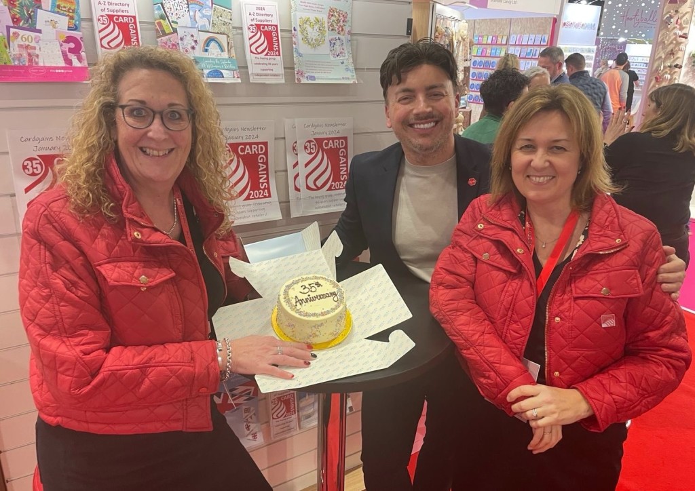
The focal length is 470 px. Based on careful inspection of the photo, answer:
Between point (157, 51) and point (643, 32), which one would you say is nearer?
point (157, 51)

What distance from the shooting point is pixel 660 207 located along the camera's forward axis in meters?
3.14

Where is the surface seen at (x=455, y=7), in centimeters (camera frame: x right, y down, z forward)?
(53, -118, 230)

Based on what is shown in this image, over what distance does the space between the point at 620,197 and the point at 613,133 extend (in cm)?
57

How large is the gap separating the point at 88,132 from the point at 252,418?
155cm

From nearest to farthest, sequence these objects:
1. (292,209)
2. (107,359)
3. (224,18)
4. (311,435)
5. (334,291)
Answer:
(107,359) → (334,291) → (224,18) → (292,209) → (311,435)

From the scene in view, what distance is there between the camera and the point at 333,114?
6.79 ft

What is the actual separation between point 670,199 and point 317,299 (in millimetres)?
2929

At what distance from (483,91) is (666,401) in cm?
240

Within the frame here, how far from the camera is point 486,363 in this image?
1.27 meters

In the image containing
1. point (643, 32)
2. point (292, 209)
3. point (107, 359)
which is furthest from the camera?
point (643, 32)

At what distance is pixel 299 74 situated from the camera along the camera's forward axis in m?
1.90

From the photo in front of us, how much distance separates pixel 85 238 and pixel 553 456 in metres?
1.45

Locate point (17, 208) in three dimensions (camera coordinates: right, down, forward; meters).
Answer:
(-1.09, -0.12, 1.54)

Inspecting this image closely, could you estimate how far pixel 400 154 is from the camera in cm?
189

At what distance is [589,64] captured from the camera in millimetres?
6645

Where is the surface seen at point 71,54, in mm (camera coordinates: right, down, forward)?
(-884, -612, 1492)

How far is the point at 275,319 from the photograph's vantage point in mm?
1369

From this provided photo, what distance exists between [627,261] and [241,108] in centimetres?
144

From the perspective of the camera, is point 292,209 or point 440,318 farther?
point 292,209

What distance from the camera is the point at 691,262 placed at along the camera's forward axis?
14.6ft

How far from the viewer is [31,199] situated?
5.09 feet

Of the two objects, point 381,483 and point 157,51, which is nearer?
point 157,51
